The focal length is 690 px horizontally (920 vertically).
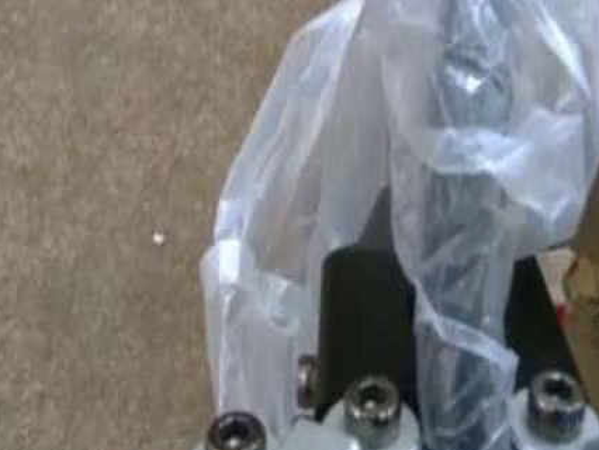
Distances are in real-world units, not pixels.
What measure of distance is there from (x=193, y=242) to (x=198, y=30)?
0.342 feet

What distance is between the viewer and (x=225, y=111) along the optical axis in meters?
0.41

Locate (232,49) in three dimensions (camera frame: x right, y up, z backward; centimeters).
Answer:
(-4.0, 8.0, -42.3)

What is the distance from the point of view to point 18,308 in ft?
1.21

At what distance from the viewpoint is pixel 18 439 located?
1.146 ft

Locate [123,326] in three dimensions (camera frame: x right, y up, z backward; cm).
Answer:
(-9.2, -4.1, -37.0)

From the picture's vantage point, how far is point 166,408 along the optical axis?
35.8 cm

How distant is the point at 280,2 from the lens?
1.432 ft

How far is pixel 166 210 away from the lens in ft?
1.28

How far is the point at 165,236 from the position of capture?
15.20 inches

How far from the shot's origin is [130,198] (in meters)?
0.39

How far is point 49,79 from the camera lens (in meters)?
0.41

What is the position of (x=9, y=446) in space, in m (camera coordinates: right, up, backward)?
(-0.142, -0.082, -0.348)

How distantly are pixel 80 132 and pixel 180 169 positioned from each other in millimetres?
59
